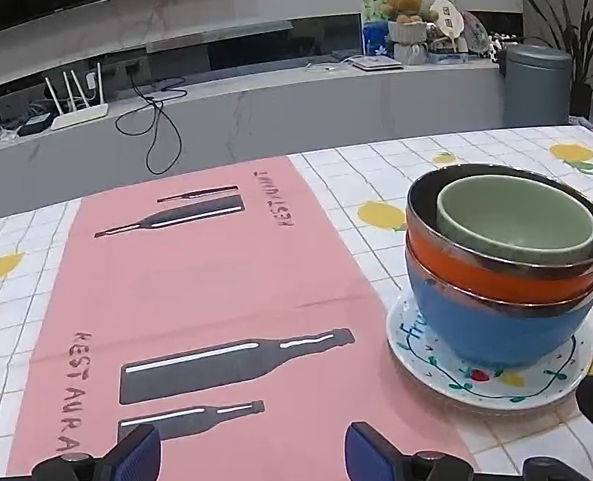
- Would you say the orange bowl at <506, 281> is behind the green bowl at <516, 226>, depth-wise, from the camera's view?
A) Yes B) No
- B) No
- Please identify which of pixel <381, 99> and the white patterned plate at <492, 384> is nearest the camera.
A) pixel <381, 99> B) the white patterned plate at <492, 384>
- B) the white patterned plate at <492, 384>
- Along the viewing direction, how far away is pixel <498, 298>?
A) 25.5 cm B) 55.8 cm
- A) 25.5 cm
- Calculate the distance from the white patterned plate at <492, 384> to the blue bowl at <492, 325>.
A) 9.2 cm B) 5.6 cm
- B) 5.6 cm
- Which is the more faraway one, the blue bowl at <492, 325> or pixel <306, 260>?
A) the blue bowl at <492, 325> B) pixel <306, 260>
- B) pixel <306, 260>
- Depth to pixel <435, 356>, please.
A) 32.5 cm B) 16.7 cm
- A) 32.5 cm
